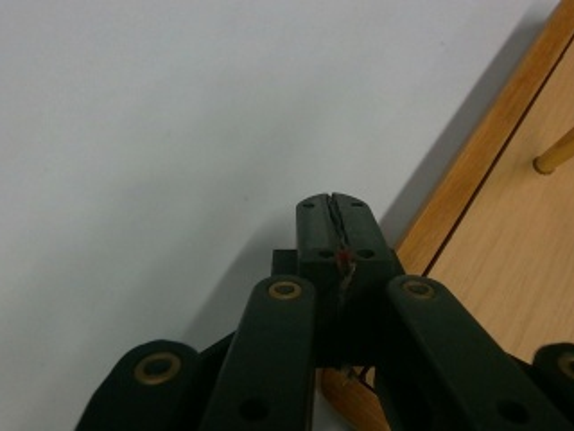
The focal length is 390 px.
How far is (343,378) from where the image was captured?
90 millimetres

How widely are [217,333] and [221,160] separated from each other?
0.183 ft

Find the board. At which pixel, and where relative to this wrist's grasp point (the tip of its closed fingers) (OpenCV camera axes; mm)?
[558, 252], offset (76, 4, 9)

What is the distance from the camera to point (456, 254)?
0.361 ft

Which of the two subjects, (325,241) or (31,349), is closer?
(325,241)

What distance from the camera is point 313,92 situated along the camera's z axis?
14.2 centimetres

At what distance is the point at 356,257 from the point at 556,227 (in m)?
0.089

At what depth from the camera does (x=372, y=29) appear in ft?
0.498

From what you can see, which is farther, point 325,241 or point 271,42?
point 271,42

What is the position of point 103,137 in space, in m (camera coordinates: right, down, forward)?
(-0.063, -0.027, 0.135)

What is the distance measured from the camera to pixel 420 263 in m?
0.104

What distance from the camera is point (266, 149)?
13.4cm

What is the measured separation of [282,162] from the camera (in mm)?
132

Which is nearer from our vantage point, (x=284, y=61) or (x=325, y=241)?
(x=325, y=241)

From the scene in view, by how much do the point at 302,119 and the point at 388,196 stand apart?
41 mm

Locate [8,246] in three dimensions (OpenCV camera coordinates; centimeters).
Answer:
(-8.7, 1.0, 12.2)

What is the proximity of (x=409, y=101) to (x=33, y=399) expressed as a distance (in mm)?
151

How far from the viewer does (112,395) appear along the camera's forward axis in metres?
0.052
